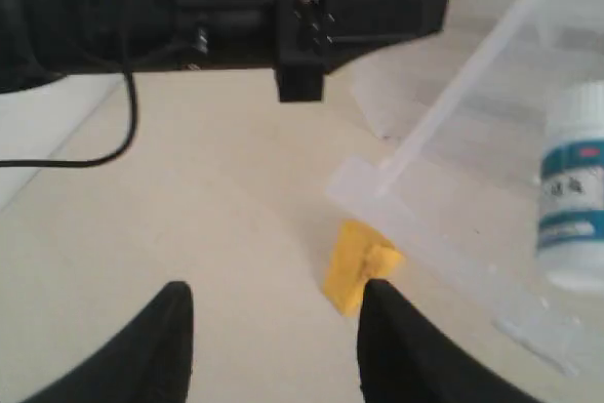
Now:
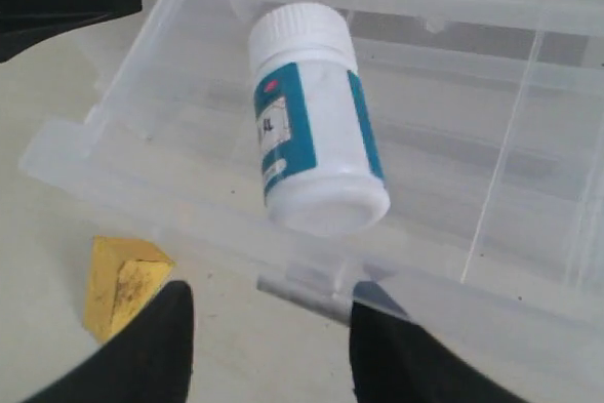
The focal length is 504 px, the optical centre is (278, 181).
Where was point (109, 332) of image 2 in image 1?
[349, 303]
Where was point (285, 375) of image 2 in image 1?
[525, 376]
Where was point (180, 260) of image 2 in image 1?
[414, 250]
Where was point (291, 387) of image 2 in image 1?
[531, 388]
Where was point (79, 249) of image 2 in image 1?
[317, 226]
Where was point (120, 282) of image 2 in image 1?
[365, 261]
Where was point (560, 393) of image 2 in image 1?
out of view
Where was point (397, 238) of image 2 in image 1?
out of view
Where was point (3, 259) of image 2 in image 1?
[252, 226]
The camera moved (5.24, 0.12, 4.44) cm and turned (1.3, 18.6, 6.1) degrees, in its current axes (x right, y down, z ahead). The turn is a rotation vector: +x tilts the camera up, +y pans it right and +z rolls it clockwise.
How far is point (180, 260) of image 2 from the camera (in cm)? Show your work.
In image 1: (414, 250)
Lens distortion: small
With the camera's turn undone = (414, 250) rotated by (-1.3, -18.6, -6.1) degrees = (255, 253)
Shift in x = 255 − 180 = 75 px
Pixels from centre = 255 − 278 = -23 px
Depth = (focal length × move right − pixels from centre × move ahead) / shift = (504 × 5.24 − (-23) × 4.44) / 75 = (2640.96 − (-102.12)) / 75 = 2743.08 / 75 = 36.6 cm
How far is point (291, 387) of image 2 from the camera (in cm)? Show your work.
In image 1: (531, 388)
Lens distortion: small
With the camera's turn undone = (531, 388) rotated by (-1.3, -18.6, -6.1) degrees = (369, 362)
Shift in x = 369 − 291 = 78 px
Pixels from centre = 369 − 278 = 91 px
Depth = (focal length × move right − pixels from centre × move ahead) / shift = (504 × 5.24 − 91 × 4.44) / 78 = (2640.96 − 404.04) / 78 = 2236.92 / 78 = 28.7 cm
